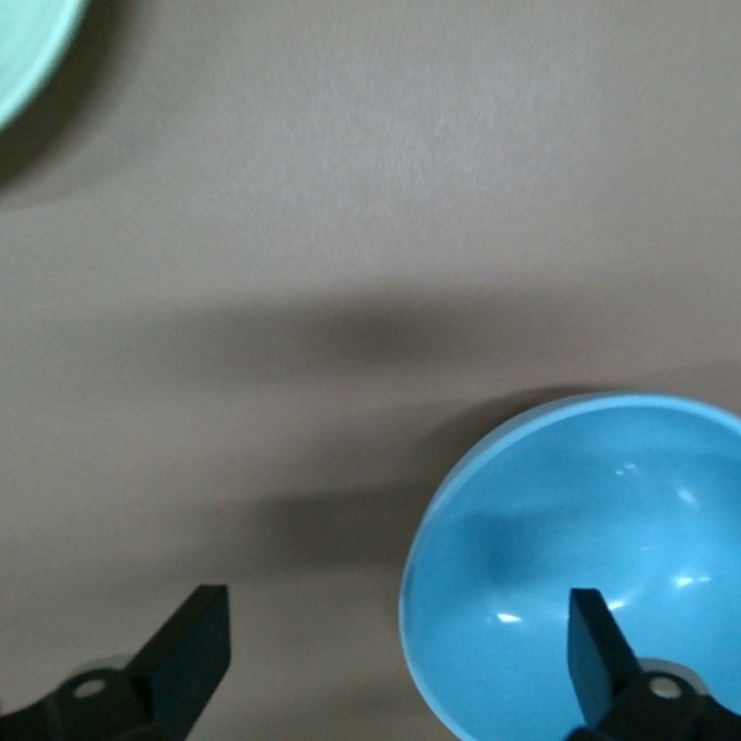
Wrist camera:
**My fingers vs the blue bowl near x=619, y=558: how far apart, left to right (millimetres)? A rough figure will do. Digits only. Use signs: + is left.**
-80

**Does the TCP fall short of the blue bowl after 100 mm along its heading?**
No

